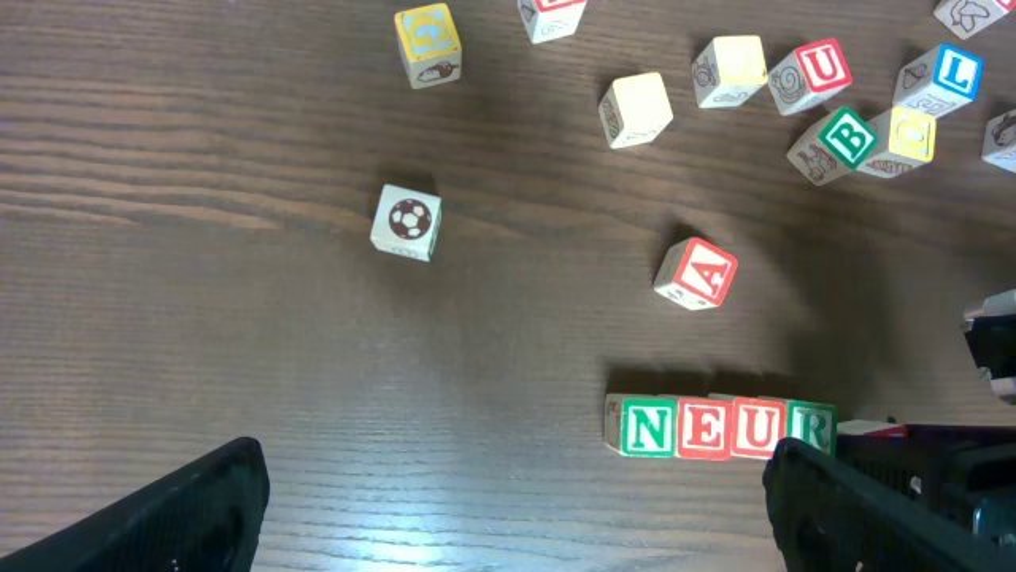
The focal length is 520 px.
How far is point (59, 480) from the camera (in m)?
0.257
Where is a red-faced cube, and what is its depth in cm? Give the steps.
Pixel: (692, 283)
Endpoints: (664, 259), (728, 291)
Span in the image = √((728 − 664)² + (291 − 259)²) = 72 px
Real span ≈ 3.8 cm
Distance = focal length × real span ÷ span in the image = 520 × 3.8 ÷ 72 = 27.4 cm
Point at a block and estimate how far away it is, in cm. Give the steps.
Pixel: (424, 24)
Endpoints: (400, 53), (457, 38)
Span in the image = √((457 − 400)² + (53 − 38)²) = 59 px
Real span ≈ 3.2 cm
Distance = focal length × real span ÷ span in the image = 520 × 3.2 ÷ 59 = 28.2 cm
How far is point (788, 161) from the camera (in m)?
0.329
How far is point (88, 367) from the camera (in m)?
0.265
